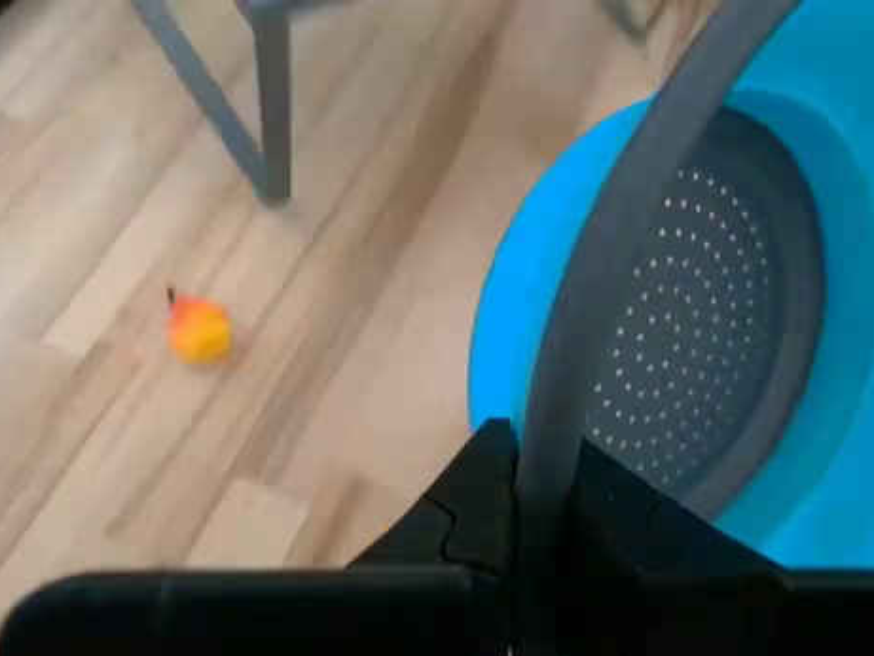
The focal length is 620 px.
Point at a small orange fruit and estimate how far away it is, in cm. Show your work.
Pixel: (201, 325)
Edge pixels: (199, 299), (202, 363)
Span in pixels = sqrt((202 - 199)^2 + (363 - 299)^2) = 64 px
Real span ≈ 3.3 cm
Depth = focal length * real span / span in pixels = 620 * 3.3 / 64 = 32.0 cm
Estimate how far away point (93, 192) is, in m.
0.326
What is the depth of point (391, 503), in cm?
32.1
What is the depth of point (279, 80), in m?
0.264
